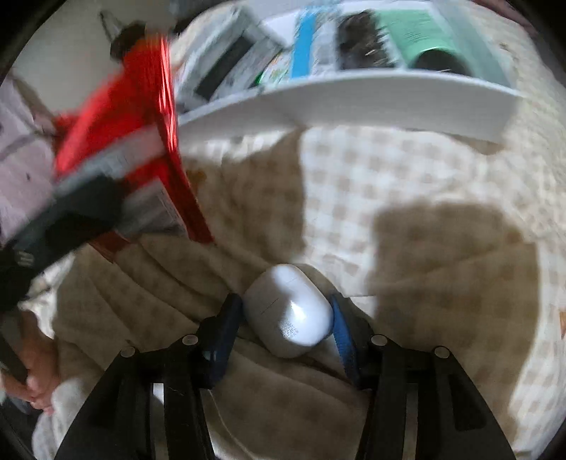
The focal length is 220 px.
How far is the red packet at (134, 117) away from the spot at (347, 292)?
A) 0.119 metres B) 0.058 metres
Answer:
A)
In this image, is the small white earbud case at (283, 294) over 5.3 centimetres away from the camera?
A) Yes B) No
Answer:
A)
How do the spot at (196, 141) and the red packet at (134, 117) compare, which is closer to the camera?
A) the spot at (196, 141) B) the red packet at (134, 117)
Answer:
B)
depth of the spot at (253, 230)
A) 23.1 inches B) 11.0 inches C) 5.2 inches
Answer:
C)
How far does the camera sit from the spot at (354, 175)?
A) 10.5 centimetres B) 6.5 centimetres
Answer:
A)
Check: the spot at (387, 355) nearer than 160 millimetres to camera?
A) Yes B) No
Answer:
A)
